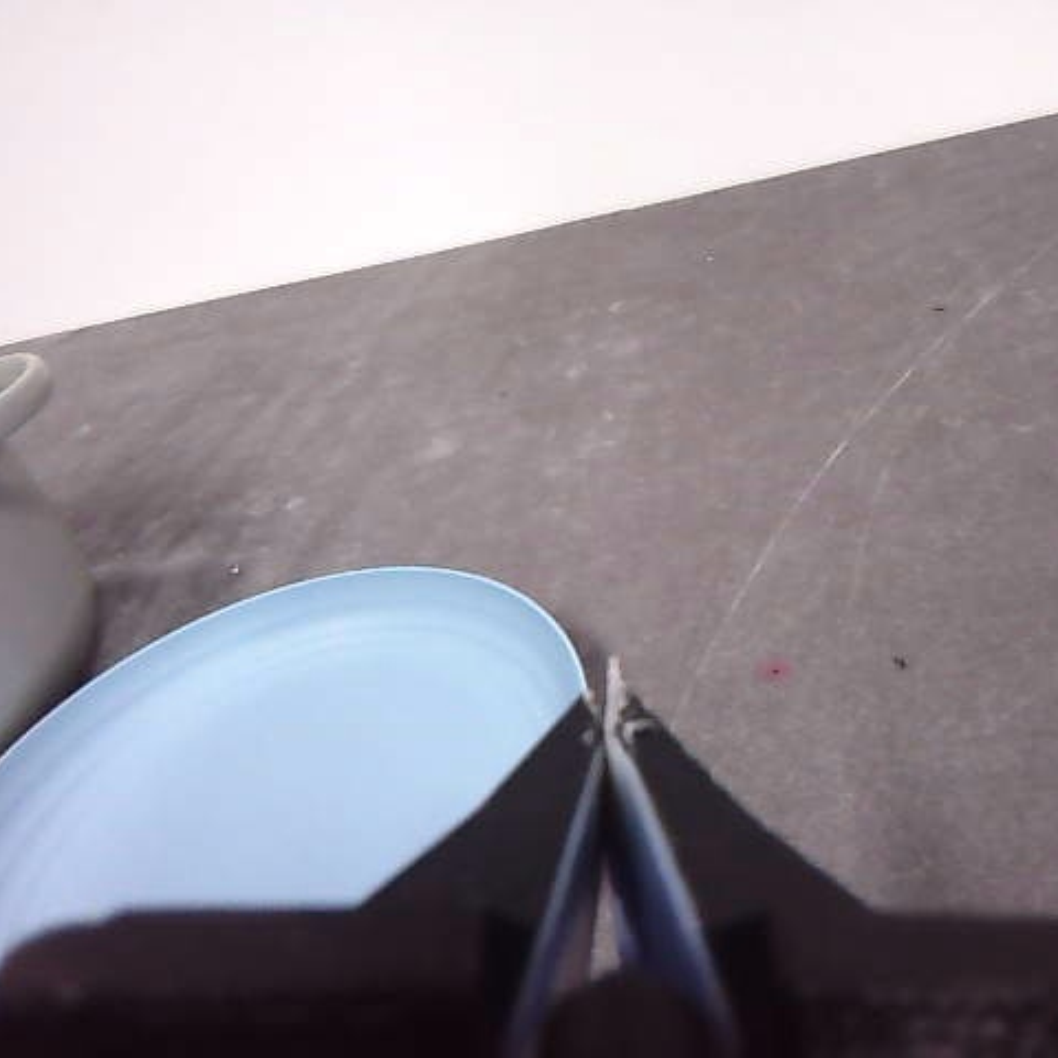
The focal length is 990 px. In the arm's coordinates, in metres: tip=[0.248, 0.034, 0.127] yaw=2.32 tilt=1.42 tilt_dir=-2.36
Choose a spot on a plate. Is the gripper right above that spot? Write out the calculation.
Plate: pixel (261, 774)
Going straight down, the gripper lands: below the picture
Gap right in the picture: about -0.136 m
Gap up in the picture: about 0.134 m
Picture right, in the arm's axes = (cos(yaw), sin(yaw)) = (cos(2.32), sin(2.32)) = (-0.681, 0.732)
Picture up, in the arm's axes = (-sin(yaw), cos(yaw)) = (-0.732, -0.681)
Move = gap right * picture right + gap up * picture up = -0.136 * (-0.681, 0.732) + 0.134 * (-0.732, -0.681) = (-0.005, -0.191) m
New position = tip + move = (0.248, 0.034) + (-0.005, -0.191) = (0.243, -0.157) m
Distance to move = sqrt((-0.005)^2 + (-0.191)^2) = 0.191 m
Lined up (within 0.02 m)? 0.191 >= 0.02, so no
